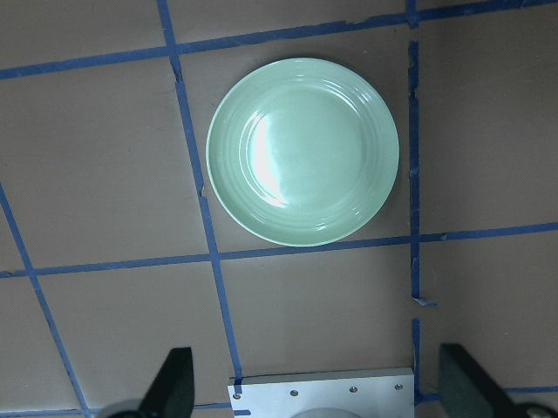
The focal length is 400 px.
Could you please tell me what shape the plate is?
It is round.
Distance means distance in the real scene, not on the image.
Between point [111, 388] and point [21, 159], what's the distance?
Somewhere around 0.346 m.
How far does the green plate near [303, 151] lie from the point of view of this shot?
About 0.438 m.
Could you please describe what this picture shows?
A pale green plate lies on a grey-brown surface marked with a grid of blue tape, with dark gripper fingers and a whitish plate-like part of the device visible at the bottom edge.
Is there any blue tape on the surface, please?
Yes, there is.
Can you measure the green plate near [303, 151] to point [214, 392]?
About 0.375 m.
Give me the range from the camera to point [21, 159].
Around 0.462 m.
